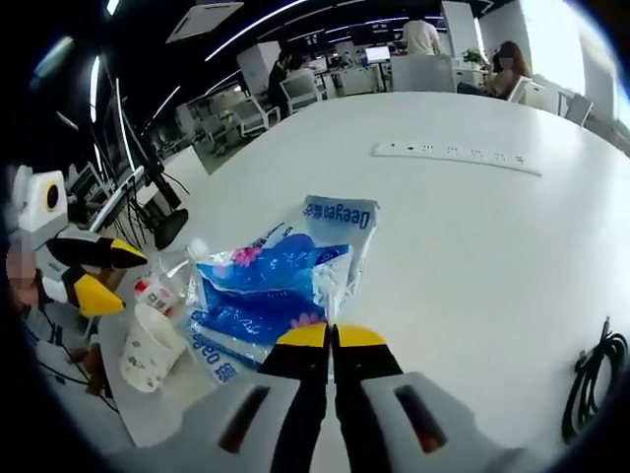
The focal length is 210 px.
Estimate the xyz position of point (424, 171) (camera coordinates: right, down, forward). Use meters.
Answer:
(0.132, -0.077, 0.246)

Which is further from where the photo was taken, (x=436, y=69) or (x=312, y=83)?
(x=312, y=83)

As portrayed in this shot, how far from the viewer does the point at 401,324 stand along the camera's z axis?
13.0 centimetres

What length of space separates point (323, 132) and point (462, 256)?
42.2 cm

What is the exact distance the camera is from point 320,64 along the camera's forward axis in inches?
99.08

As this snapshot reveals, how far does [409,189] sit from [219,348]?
0.26m

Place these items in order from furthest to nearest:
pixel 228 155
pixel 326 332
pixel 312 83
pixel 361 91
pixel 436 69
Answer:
pixel 361 91
pixel 228 155
pixel 312 83
pixel 436 69
pixel 326 332

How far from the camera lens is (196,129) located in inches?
168.53

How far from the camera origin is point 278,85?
7.758 ft

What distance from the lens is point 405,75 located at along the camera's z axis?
104.7cm

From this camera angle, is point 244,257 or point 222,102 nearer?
point 244,257

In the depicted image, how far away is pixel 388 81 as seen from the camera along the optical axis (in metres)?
3.10

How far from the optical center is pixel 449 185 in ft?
0.70

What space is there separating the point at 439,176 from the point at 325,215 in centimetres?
15.5

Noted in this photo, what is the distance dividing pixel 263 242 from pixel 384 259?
0.13 m

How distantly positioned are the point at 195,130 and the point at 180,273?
232.50 inches

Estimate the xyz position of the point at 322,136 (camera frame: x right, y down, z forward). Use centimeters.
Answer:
(-0.7, -21.2, 43.9)

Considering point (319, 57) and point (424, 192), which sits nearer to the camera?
point (424, 192)

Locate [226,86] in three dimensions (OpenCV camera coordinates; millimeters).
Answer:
(-2749, -4000, 4265)

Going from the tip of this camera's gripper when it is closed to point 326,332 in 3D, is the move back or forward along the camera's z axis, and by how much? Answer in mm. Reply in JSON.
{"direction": "back", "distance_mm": 33}

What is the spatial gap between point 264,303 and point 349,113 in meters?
0.57

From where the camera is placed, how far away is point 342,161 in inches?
12.68

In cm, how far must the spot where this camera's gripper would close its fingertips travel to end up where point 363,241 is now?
6.6

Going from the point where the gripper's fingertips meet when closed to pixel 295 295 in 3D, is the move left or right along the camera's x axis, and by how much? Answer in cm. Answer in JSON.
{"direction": "left", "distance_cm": 3.0}

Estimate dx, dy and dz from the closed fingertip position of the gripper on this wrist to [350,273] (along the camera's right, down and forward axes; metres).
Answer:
(0.009, -0.021, 0.034)

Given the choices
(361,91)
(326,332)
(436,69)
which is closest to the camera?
(326,332)

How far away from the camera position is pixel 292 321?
127mm
